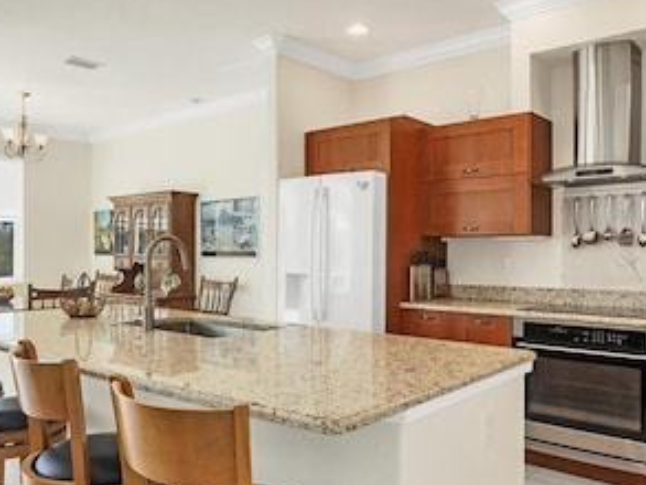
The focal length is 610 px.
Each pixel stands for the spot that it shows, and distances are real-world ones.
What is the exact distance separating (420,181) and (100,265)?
17.9ft

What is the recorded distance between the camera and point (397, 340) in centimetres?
244

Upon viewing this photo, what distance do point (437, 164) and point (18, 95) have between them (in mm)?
4690

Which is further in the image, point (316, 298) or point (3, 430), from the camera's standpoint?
point (316, 298)

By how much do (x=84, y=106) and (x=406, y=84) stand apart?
158 inches

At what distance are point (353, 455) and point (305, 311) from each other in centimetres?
288

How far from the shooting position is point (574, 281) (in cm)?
409

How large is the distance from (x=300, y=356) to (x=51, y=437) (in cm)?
99

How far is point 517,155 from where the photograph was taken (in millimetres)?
4029

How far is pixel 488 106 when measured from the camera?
4686mm

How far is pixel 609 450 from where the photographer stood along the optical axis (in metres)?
3.32

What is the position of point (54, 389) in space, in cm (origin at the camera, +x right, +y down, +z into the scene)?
(-77, 42, 173)

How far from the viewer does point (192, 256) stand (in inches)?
284

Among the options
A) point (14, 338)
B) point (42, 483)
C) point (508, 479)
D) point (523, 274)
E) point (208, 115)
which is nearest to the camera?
point (42, 483)

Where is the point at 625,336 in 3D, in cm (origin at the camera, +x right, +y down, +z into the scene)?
(163, 51, 327)

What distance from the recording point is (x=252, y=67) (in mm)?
5530

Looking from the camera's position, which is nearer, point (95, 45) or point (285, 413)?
point (285, 413)

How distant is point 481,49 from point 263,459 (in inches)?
150

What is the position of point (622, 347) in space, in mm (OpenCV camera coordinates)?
(1617, 564, 3264)

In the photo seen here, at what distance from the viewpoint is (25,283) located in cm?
788

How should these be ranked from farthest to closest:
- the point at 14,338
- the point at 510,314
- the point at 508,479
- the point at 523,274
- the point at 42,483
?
the point at 523,274, the point at 510,314, the point at 14,338, the point at 508,479, the point at 42,483

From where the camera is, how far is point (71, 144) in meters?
8.42

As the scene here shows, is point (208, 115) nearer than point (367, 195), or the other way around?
point (367, 195)
